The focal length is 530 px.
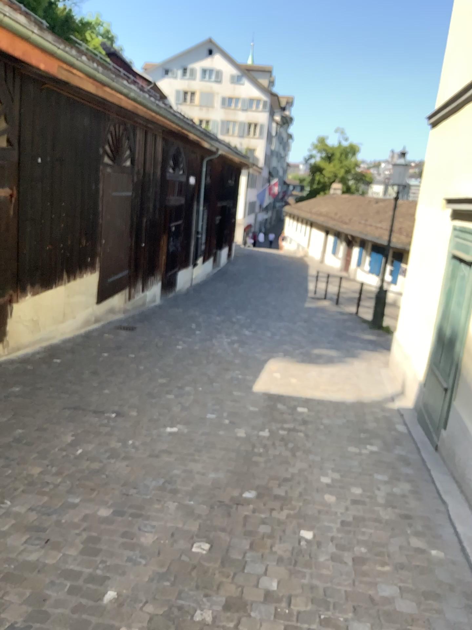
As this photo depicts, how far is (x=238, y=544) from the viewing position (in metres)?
2.80

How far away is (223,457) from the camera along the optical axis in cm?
402

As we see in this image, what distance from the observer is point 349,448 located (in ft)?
14.5

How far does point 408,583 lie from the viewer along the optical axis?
2.58 meters

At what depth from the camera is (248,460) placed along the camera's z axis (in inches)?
158

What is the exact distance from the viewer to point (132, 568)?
2.50 metres

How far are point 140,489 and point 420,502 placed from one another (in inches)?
72.3

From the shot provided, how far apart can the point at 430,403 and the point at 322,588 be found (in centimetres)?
274

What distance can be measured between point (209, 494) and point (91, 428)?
1.45 meters

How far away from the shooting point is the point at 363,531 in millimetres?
3055

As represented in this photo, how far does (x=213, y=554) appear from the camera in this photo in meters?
2.69

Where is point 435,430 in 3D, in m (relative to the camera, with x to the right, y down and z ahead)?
(1.70, 1.01, 4.54)

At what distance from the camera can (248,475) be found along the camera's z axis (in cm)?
373

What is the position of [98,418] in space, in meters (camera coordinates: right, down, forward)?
(-1.21, 0.92, 4.61)

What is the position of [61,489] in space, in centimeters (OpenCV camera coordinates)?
(-108, 108, 325)
